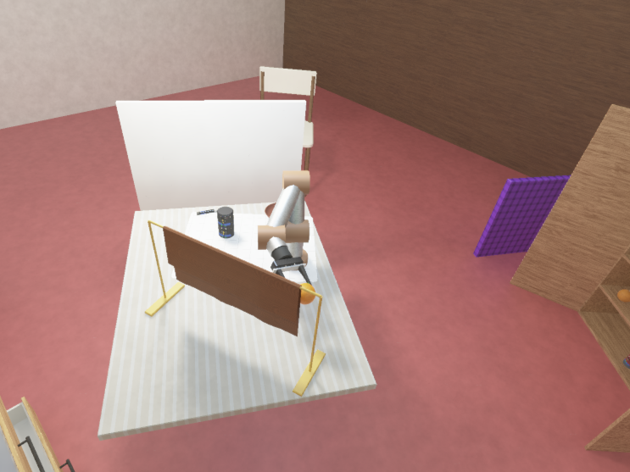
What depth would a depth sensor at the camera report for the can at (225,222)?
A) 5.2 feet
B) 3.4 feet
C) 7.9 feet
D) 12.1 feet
A

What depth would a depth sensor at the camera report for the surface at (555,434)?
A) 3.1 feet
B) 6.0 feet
B

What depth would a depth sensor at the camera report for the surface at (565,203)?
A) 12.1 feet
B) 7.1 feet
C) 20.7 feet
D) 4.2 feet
B

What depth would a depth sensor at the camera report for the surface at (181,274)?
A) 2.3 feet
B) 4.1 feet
B

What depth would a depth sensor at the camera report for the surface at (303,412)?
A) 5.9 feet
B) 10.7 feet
A

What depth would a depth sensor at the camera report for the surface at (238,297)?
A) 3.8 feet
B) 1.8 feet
A

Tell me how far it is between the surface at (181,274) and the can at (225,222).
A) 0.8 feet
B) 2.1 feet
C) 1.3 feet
C

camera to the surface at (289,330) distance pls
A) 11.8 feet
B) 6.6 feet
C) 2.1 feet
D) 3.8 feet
D

